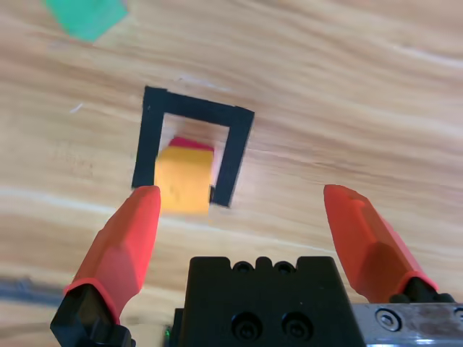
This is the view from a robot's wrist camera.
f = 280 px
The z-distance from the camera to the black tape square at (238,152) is 279mm.
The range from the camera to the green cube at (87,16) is 197mm.
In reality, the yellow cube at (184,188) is 40mm wide.
